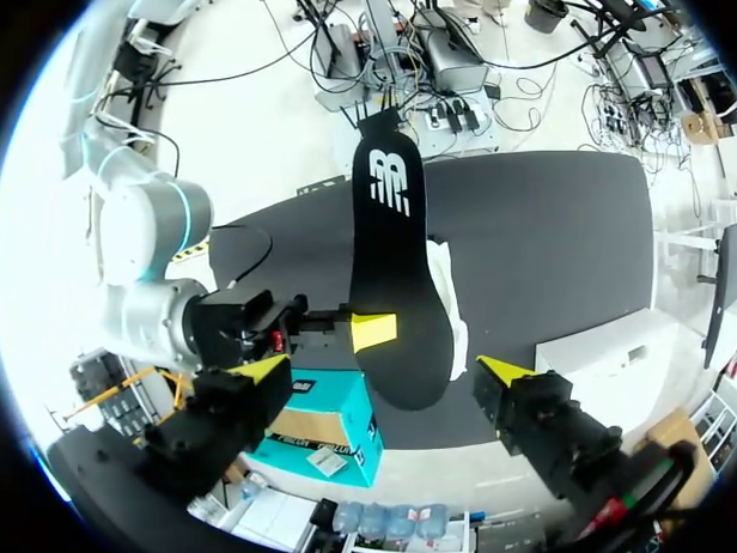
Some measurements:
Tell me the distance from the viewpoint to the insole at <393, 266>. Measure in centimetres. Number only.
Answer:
19.8
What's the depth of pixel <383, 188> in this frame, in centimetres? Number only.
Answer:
19.3
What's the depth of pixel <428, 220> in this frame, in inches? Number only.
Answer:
18.2
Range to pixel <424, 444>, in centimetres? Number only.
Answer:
57.4
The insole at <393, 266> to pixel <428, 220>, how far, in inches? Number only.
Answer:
11.7
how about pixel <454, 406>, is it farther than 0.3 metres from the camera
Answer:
yes
